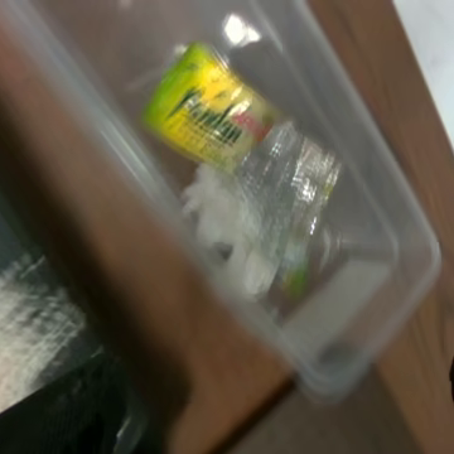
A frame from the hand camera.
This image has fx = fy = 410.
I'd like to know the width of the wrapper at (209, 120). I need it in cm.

~6.7 centimetres

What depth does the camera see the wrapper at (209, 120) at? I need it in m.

~0.248 metres

